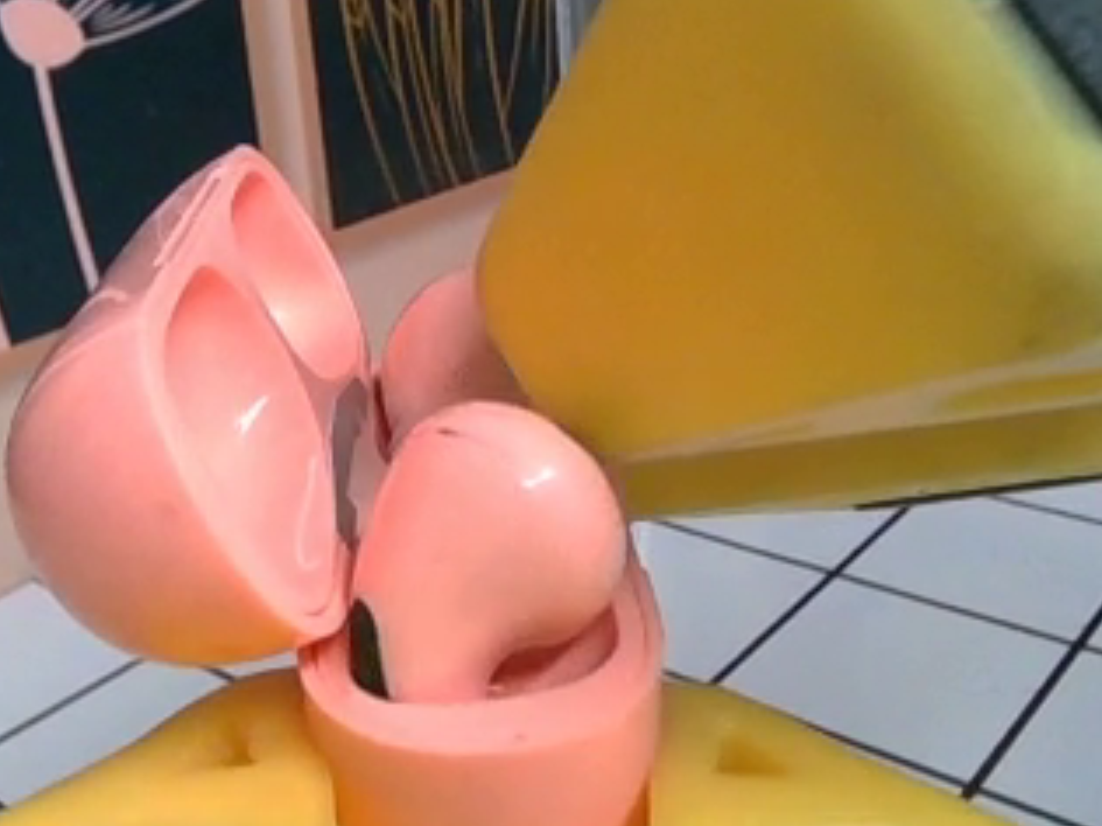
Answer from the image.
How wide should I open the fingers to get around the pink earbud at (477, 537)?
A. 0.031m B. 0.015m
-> B
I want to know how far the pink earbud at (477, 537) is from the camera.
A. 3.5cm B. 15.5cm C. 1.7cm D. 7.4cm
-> D
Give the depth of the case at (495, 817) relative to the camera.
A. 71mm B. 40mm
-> A
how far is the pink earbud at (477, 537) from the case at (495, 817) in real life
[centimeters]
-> 1.4cm
